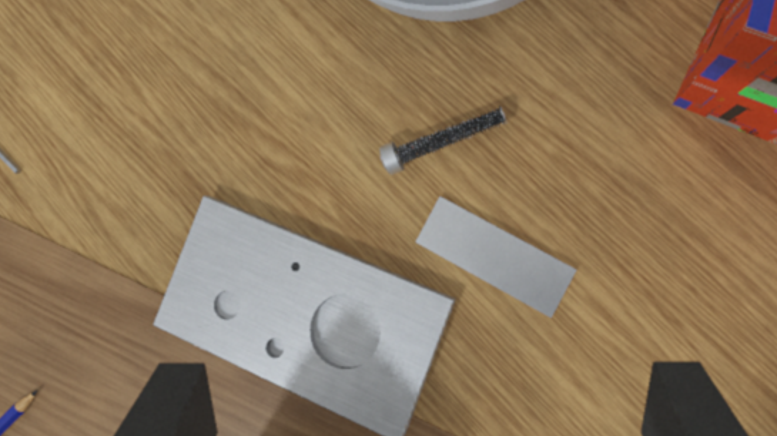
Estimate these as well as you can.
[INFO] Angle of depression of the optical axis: 76 degrees
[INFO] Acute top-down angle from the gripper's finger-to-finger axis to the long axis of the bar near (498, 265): 29 degrees
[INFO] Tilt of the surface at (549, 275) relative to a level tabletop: 0 degrees
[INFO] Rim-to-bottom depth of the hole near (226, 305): 4 millimetres
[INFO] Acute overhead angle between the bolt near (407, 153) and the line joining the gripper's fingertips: 19 degrees
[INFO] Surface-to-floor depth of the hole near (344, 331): 6 millimetres
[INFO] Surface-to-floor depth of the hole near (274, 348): 5 millimetres
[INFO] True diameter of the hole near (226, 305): 15 millimetres
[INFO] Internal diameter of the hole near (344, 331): 36 millimetres
